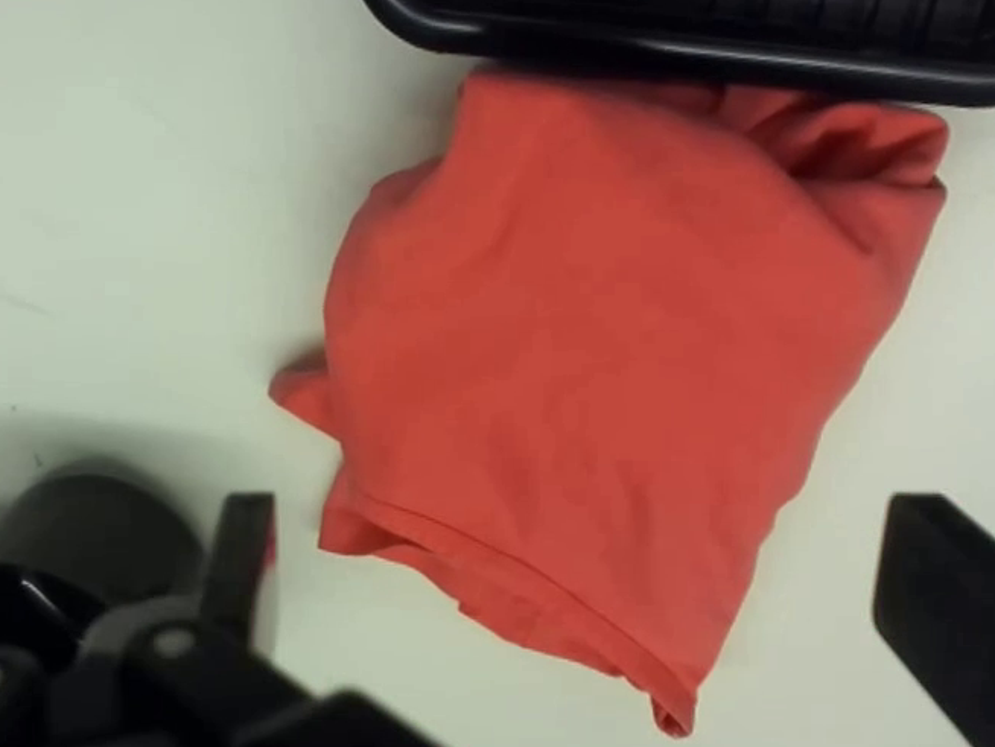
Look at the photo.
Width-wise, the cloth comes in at 175 mm.
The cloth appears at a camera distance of 360 mm.
